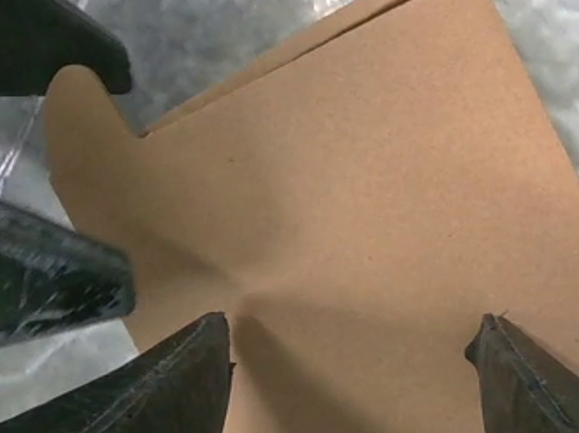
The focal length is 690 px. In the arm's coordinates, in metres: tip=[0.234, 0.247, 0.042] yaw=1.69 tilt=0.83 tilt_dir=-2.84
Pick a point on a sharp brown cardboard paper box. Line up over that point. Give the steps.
Sharp brown cardboard paper box: at (372, 190)
Going straight down, the gripper lands at: (357, 327)
Error right in the picture ≈ 0.004 m
Error up in the picture ≈ 0.031 m
Picture right, in the arm's axes = (cos(yaw), sin(yaw)) = (cos(1.69), sin(1.69)) = (-0.119, 0.993)
Picture up, in the arm's axes = (-sin(yaw), cos(yaw)) = (-0.993, -0.119)
Move = error right × picture right + error up × picture up = 0.004 × (-0.119, 0.993) + 0.031 × (-0.993, -0.119) = (-0.031, 0.000) m
Target = tip + move = (0.234, 0.247) + (-0.031, 0.000) = (0.203, 0.247) m
Distance to move = √((-0.031)² + 0.000²) = 0.031 m
Lined up before moving (within 0.02 m)? 0.031 ≥ 0.02, so no
